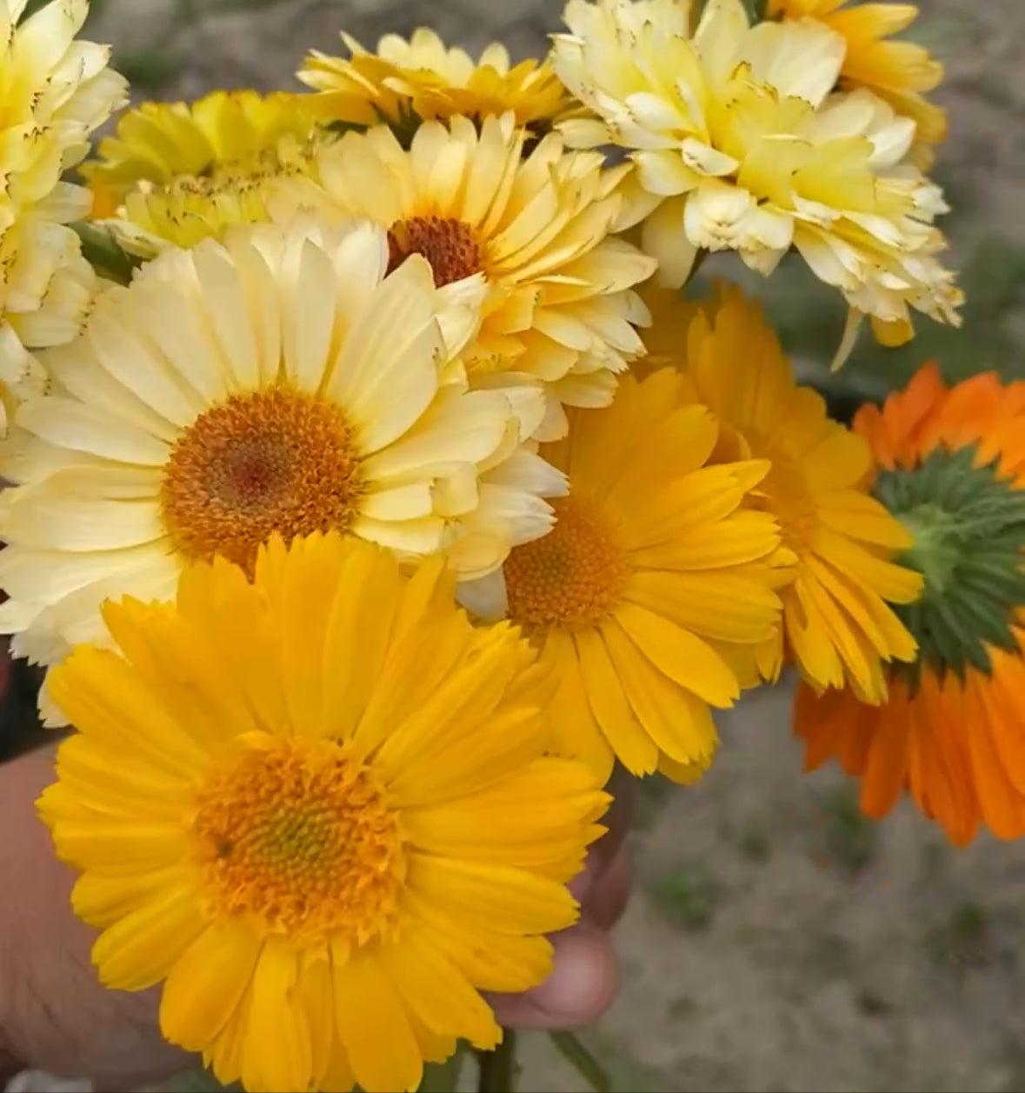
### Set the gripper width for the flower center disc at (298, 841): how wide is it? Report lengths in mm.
26 millimetres

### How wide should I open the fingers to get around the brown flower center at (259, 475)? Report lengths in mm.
27 millimetres

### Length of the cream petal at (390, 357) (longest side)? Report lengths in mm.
26 millimetres

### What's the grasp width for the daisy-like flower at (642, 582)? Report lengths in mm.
55 millimetres

